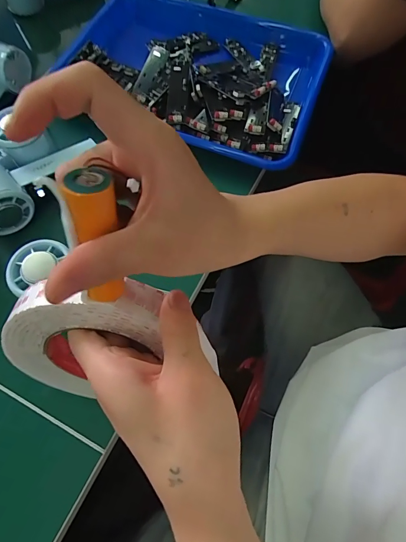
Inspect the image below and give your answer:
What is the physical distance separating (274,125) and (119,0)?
0.334 metres

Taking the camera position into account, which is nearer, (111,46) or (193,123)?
(193,123)

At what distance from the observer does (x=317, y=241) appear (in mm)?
293

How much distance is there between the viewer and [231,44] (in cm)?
49.4

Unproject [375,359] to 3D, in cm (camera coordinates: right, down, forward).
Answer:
(21.0, 10.7, 42.6)

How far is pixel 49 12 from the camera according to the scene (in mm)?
576

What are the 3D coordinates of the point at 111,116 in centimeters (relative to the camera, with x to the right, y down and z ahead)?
(-4.0, -6.6, 14.8)

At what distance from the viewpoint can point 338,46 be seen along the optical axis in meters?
0.489

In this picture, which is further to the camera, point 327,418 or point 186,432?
point 327,418

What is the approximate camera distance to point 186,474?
0.541 feet

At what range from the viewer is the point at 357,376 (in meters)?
0.424

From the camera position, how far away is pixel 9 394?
0.314 metres

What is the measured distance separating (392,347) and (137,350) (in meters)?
0.343

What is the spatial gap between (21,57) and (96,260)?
449 mm

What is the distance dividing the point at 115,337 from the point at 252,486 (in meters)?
0.349

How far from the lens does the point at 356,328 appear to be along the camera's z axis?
51.7 cm

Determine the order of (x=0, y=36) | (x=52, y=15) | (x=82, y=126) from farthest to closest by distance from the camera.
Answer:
1. (x=0, y=36)
2. (x=52, y=15)
3. (x=82, y=126)

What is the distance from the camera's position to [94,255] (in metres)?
0.149

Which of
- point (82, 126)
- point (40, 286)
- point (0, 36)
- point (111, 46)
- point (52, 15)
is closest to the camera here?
point (40, 286)

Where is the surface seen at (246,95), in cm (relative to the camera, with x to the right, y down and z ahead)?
(5.3, -21.6, 42.3)

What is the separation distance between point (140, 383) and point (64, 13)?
66.8cm

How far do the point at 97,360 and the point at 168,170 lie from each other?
0.108 metres
